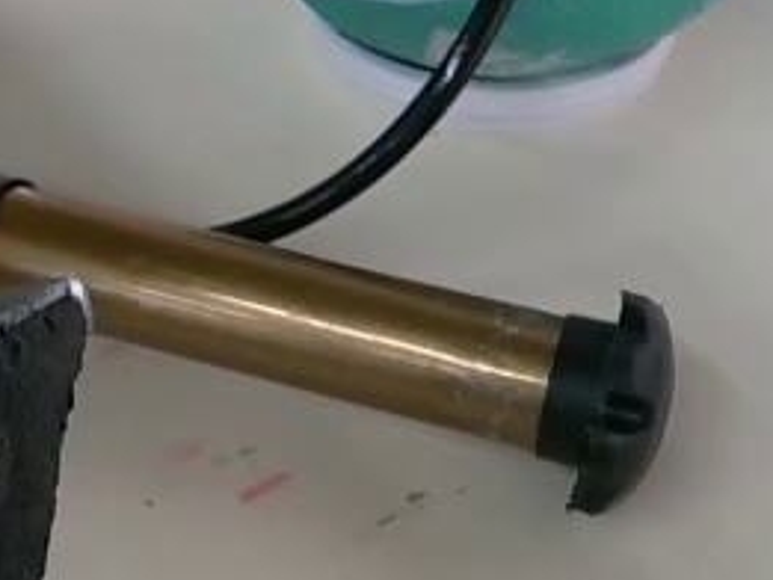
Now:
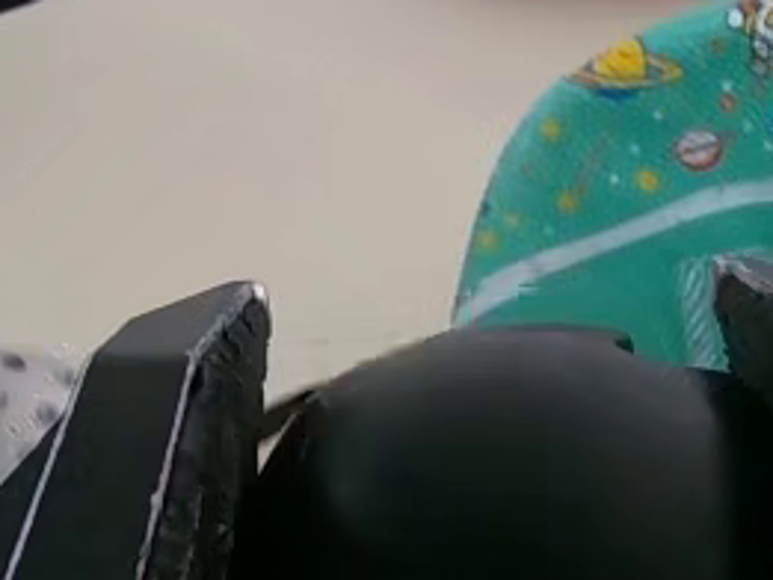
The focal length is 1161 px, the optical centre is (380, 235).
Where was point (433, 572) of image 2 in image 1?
moved
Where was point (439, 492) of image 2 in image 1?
moved
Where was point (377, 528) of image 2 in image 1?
moved
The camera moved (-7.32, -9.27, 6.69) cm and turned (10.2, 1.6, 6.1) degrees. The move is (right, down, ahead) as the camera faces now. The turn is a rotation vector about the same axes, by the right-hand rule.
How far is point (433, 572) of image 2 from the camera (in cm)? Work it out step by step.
In image 1: it moved, so can't triangulate
Depth ≈ 7.1 cm
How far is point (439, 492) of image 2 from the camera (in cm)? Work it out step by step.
In image 1: it moved, so can't triangulate
Depth ≈ 7.4 cm
